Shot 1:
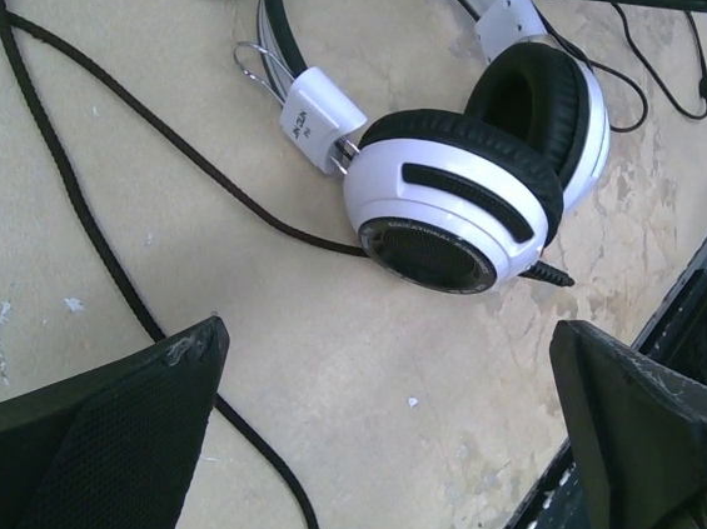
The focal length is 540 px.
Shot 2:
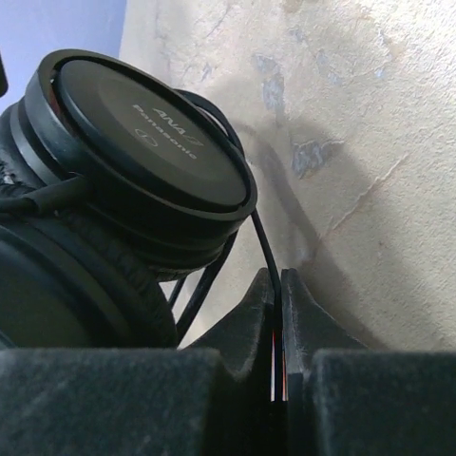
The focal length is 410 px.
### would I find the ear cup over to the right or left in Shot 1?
Right

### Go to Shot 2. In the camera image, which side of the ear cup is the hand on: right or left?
Right

